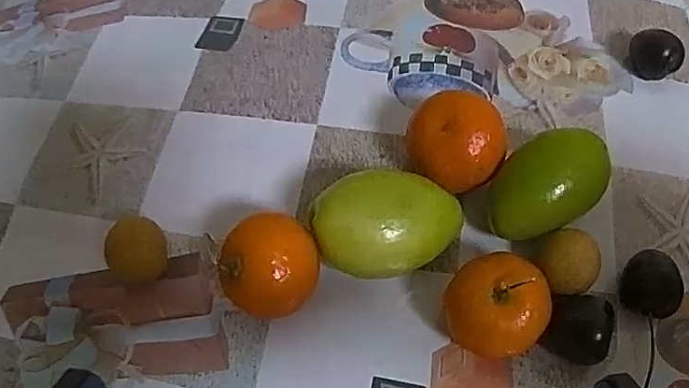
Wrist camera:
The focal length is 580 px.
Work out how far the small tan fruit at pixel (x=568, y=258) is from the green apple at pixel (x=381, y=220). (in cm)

7.0 centimeters

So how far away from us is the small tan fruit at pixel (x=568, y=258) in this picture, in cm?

19.6 centimeters

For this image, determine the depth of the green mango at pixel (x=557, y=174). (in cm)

20.1 centimeters

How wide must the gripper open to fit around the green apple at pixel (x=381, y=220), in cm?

3.7 centimeters

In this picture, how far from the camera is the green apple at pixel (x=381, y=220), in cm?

19.2 centimeters

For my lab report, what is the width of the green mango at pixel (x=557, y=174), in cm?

3.3 centimeters

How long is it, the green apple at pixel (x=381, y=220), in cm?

5.4 centimeters

